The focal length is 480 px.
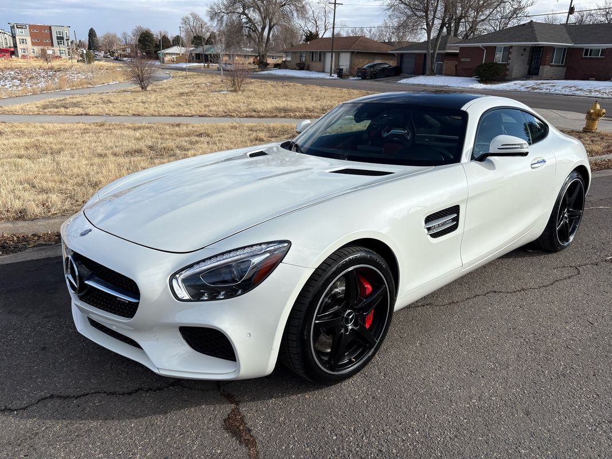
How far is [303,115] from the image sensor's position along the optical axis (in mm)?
14406

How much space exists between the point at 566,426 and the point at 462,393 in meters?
0.48

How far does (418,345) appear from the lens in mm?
2945

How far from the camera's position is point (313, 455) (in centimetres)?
208

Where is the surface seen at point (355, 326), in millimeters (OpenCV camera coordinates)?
(261, 512, 2539)

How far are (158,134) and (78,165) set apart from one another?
3.39 metres

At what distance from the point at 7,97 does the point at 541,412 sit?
90.3ft

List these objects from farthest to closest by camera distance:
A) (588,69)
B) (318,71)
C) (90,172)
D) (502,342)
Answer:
(318,71), (588,69), (90,172), (502,342)

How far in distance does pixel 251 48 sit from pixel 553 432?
258ft

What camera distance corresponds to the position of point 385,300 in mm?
2654

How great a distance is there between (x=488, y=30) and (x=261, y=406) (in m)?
74.4

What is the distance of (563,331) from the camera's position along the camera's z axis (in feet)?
10.3

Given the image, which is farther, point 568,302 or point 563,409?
point 568,302

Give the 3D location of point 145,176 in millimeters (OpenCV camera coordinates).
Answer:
(-1190, -393, 3551)

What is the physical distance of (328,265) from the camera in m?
2.29

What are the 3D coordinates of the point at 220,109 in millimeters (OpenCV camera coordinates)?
(-2882, -4052, 16156)

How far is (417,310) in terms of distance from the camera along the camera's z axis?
338 cm

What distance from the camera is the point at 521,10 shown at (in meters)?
58.7

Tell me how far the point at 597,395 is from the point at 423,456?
1.10m

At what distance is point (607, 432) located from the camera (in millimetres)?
2234

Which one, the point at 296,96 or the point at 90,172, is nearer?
the point at 90,172

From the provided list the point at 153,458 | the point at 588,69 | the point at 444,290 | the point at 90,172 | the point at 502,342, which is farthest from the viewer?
the point at 588,69

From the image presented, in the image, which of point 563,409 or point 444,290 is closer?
point 563,409
